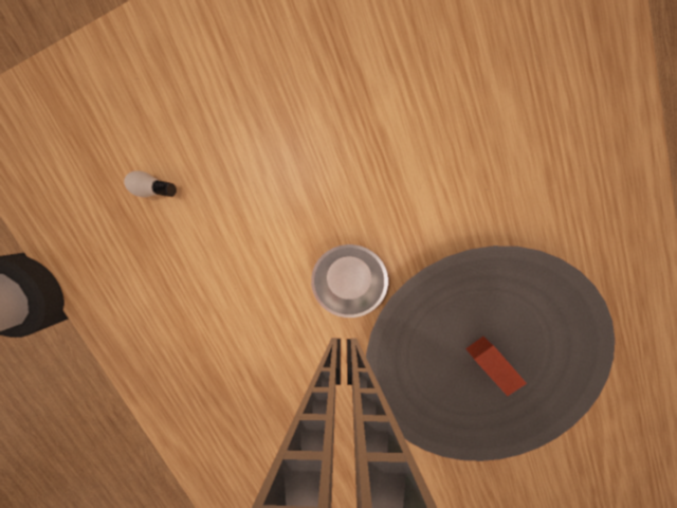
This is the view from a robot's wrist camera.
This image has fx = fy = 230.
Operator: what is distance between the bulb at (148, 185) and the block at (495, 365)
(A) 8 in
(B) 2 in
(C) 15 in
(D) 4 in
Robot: C
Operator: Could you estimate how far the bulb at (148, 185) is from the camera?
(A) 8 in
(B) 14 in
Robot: A
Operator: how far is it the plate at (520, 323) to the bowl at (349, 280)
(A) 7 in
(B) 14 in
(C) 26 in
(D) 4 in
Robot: A
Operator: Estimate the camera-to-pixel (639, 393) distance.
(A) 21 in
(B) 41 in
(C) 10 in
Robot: C
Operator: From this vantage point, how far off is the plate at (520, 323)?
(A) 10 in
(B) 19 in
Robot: A
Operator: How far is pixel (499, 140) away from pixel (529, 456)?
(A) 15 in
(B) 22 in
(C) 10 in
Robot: A
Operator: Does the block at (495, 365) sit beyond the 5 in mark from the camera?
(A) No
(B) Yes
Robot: B
